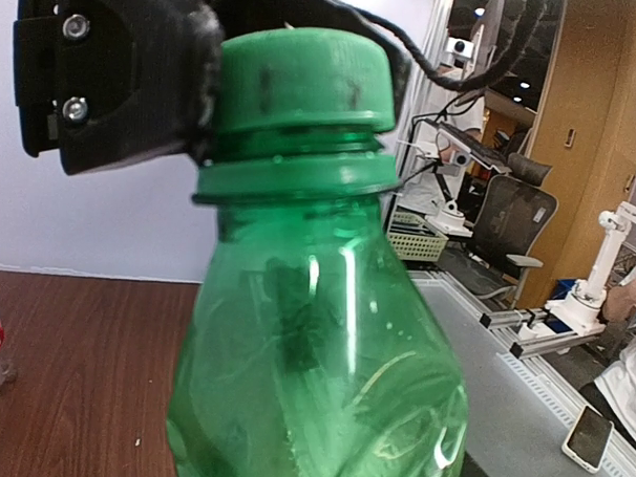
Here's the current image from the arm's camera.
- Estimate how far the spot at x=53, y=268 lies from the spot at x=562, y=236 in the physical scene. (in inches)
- approx. 108.7 inches
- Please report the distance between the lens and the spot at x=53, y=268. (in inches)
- approx. 22.9 inches
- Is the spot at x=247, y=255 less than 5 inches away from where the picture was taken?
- yes
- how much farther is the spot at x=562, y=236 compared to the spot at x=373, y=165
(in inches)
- approx. 80.9 inches
